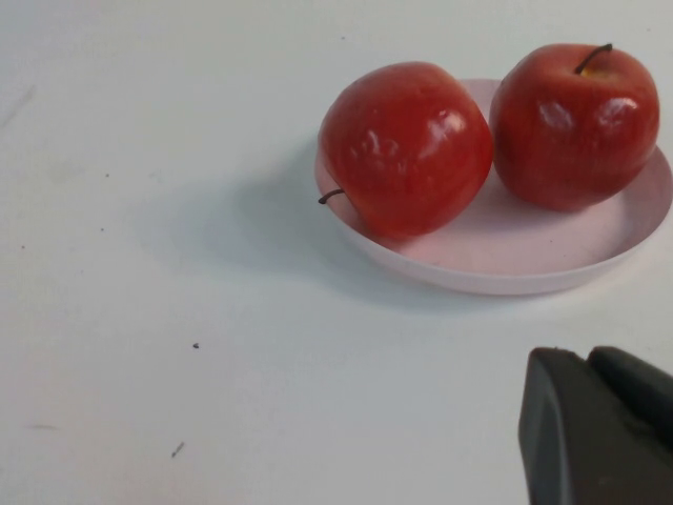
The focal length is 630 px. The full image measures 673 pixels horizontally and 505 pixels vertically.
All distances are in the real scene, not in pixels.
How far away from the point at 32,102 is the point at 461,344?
1.218ft

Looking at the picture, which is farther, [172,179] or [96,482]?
[172,179]

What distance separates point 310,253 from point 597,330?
5.52 inches

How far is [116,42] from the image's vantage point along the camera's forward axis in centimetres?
54.2

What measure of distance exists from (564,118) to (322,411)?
0.540ft

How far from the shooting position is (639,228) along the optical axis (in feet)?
1.035

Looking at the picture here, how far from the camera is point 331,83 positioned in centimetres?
46.2

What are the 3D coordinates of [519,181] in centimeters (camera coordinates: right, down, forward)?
(9.0, -3.8, 30.6)

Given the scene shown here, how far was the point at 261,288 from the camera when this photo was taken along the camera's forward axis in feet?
1.020

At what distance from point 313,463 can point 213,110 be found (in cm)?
28.3

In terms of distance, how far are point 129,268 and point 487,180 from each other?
0.655 ft

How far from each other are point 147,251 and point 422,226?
147 millimetres

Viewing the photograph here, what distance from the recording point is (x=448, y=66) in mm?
467

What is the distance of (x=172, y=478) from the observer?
240 mm

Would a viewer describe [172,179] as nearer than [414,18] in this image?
Yes

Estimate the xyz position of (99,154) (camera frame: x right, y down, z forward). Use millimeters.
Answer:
(-150, -69, 413)

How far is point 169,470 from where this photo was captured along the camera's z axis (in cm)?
24.3

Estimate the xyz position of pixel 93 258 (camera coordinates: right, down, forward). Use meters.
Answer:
(-0.126, -0.001, 0.337)

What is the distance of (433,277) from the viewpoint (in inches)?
11.62

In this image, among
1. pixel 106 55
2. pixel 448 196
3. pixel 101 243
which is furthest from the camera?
pixel 106 55

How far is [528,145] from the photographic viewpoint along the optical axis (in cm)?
29.2

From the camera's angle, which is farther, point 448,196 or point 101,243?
point 101,243

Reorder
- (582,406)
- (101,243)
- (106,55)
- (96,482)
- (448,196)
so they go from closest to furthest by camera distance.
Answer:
(582,406), (96,482), (448,196), (101,243), (106,55)
